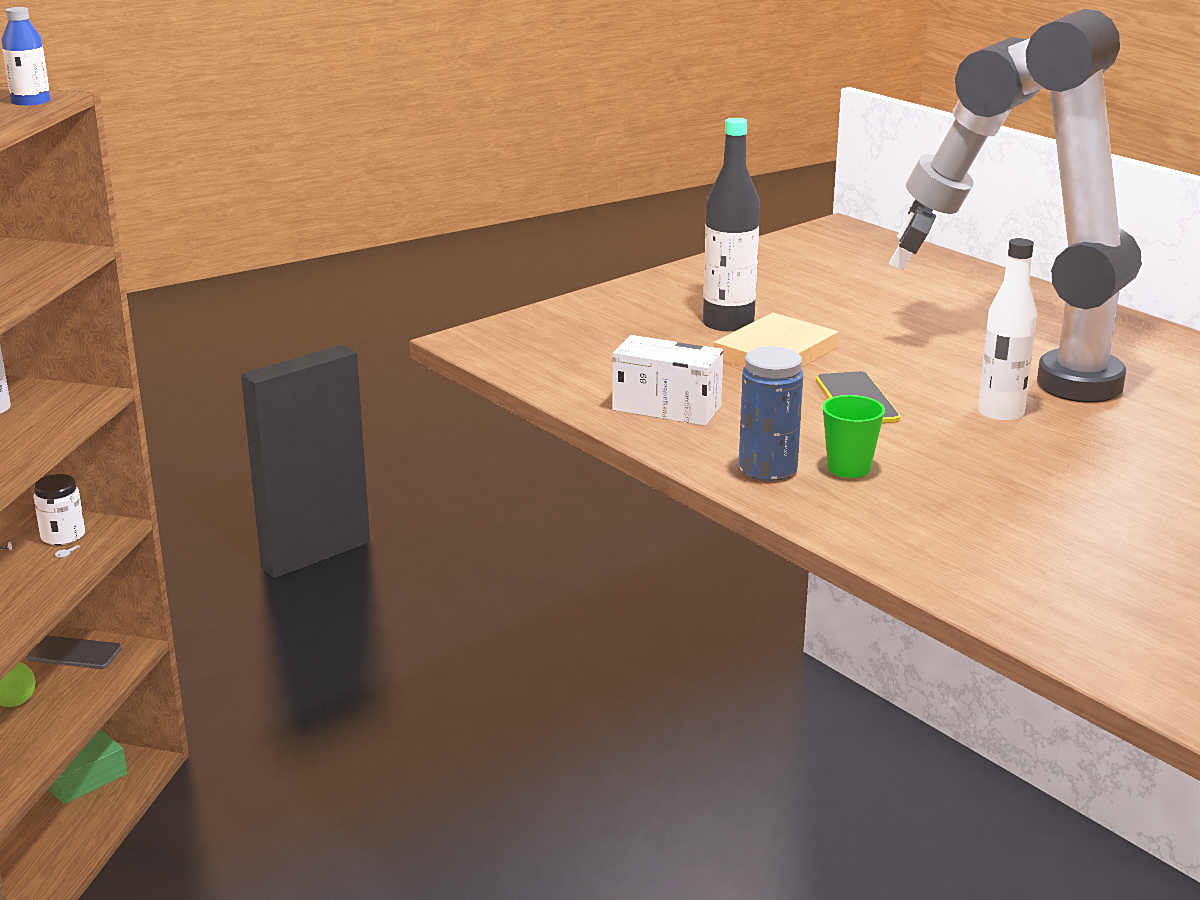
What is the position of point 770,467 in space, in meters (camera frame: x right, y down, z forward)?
(0.202, 0.021, 1.956)

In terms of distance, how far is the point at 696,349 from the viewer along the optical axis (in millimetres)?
2121

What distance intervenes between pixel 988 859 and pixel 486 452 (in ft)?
5.83

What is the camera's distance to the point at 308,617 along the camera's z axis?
11.186 ft

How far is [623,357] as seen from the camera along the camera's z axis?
83.06 inches

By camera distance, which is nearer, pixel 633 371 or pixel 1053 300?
pixel 633 371

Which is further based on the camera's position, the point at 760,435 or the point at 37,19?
the point at 37,19

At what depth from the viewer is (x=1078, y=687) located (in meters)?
1.59

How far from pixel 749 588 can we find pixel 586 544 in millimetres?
397

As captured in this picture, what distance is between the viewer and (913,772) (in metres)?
2.95

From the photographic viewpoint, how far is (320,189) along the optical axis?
207.86 inches

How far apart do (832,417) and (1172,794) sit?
3.792 ft

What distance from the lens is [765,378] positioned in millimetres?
1912

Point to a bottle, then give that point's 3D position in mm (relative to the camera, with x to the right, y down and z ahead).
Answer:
(1009, 339), at (516, -139, 2075)

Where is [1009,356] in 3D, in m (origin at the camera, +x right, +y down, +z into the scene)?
(0.518, -0.118, 2.085)

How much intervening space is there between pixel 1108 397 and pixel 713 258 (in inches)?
22.72

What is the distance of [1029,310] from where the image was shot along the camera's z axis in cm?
206.5

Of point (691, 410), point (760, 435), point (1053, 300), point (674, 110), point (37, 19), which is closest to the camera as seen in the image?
point (760, 435)
